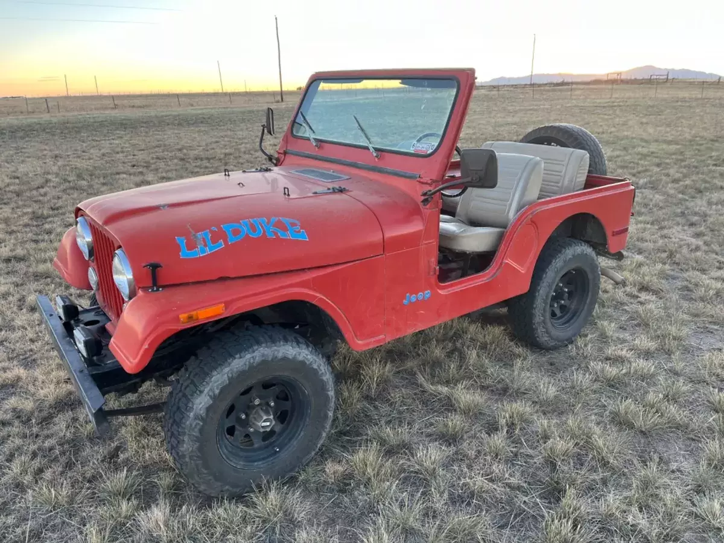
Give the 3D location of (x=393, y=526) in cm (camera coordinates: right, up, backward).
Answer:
(14, -113, -236)

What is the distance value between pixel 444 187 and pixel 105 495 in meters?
2.24

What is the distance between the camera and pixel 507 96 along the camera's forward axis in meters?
39.8

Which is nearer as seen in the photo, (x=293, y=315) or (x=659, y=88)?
(x=293, y=315)

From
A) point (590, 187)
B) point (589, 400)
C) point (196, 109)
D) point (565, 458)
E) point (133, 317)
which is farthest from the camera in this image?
point (196, 109)

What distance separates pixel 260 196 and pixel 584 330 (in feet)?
9.28

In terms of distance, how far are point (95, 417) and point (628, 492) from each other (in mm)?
2426

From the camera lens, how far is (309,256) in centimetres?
241

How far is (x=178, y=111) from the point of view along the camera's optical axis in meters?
30.2

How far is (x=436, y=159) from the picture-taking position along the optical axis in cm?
290

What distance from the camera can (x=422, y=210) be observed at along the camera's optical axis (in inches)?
112

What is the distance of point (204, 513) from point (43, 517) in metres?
0.74

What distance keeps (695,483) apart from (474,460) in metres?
1.04

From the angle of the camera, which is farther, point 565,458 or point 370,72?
point 370,72

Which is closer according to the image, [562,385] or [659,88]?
[562,385]

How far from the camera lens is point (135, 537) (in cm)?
232

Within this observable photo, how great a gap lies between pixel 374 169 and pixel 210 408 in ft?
5.39

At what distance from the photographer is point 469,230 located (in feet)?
11.2

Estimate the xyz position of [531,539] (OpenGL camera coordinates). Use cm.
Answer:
(73, -116, -231)

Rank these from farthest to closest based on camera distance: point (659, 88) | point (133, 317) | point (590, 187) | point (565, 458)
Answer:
point (659, 88) > point (590, 187) > point (565, 458) > point (133, 317)

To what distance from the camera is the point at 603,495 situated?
252 cm

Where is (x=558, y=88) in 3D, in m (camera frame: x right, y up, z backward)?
(17.82, 16.56, -48.38)

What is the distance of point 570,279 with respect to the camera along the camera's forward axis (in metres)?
3.98
